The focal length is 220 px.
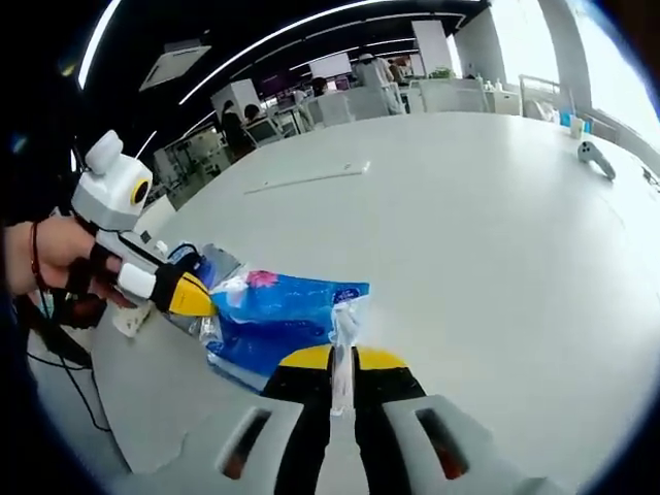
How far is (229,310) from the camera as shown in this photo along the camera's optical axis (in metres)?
0.17

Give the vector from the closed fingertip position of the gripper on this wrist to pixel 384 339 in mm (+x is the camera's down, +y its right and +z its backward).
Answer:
(7, 20, -15)

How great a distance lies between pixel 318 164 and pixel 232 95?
551.9 centimetres

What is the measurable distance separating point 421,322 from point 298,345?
0.09 m

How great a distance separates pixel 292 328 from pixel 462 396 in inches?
4.81

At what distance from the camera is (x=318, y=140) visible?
0.68m

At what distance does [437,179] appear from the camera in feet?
0.92

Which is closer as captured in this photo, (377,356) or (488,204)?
(377,356)

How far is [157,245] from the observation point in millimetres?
335

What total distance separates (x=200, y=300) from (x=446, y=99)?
149.0cm

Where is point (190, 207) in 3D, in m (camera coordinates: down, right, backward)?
(-0.152, -0.517, -0.610)

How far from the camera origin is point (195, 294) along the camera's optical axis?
0.492 ft

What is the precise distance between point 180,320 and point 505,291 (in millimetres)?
338

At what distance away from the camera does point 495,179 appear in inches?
9.68

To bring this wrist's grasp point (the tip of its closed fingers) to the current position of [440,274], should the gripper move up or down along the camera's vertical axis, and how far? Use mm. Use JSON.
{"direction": "up", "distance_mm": 36}

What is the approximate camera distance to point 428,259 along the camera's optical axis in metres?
0.18

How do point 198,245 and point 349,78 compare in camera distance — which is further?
point 349,78

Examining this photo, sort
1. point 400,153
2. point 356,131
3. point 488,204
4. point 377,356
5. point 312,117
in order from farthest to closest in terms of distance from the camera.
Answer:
1. point 312,117
2. point 356,131
3. point 400,153
4. point 488,204
5. point 377,356

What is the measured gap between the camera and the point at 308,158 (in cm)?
52.7

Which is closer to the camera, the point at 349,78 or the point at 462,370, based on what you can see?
the point at 462,370

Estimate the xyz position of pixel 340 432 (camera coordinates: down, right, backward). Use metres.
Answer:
(0.113, 0.000, -0.101)

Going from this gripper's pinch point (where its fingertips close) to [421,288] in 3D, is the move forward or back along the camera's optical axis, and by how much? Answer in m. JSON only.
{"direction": "forward", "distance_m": 0.038}

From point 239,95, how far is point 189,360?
5938 millimetres

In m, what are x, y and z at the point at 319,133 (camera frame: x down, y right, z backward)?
(-0.476, -0.085, -0.782)

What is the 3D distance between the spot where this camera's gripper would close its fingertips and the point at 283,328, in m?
0.05

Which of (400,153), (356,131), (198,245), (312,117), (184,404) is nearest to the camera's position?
(184,404)

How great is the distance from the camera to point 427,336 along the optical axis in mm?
134
